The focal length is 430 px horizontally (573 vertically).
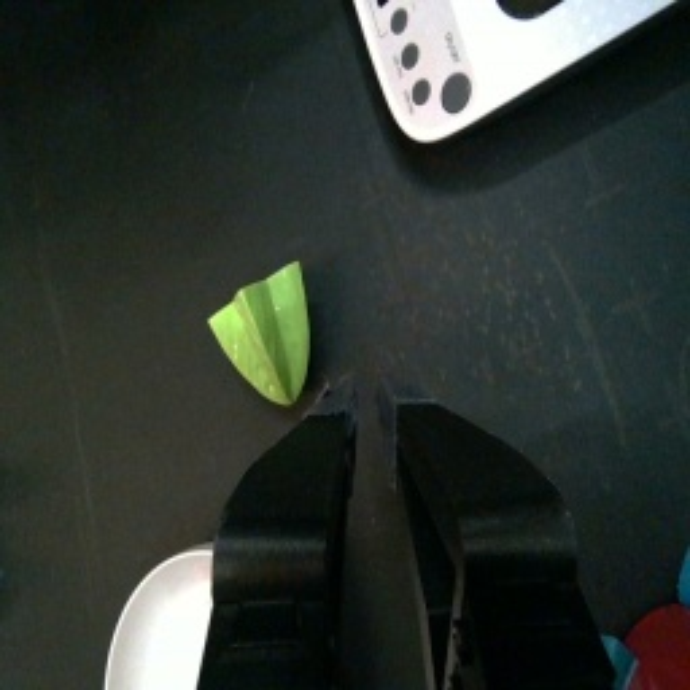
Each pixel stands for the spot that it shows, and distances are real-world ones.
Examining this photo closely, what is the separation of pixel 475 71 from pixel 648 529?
0.539 ft

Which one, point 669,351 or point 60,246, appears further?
point 60,246

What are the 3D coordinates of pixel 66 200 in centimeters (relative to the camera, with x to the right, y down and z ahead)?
(-18.2, -6.9, 27.2)

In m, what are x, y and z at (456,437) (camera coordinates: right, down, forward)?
(0.025, 0.016, 0.095)

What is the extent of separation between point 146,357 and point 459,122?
0.192 metres

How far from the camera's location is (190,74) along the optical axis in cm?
25.8

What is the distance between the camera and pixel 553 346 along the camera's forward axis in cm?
18.9

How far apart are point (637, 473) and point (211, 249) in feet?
0.736

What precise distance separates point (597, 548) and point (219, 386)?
18.8cm

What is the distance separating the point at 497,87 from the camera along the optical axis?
0.187 meters

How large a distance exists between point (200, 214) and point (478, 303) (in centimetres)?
15.9

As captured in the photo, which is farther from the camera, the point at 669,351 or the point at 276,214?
the point at 276,214

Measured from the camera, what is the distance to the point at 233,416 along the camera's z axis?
226mm

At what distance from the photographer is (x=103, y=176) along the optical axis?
266 mm

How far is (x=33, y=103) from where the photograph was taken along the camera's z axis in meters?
0.289

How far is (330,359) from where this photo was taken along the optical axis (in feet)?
0.706

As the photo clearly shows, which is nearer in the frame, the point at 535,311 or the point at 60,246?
the point at 535,311

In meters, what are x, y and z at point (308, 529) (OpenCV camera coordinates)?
(-0.007, 0.024, 0.072)

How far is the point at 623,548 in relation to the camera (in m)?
0.175

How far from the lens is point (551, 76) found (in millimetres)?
185

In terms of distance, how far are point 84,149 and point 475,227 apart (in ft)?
0.814
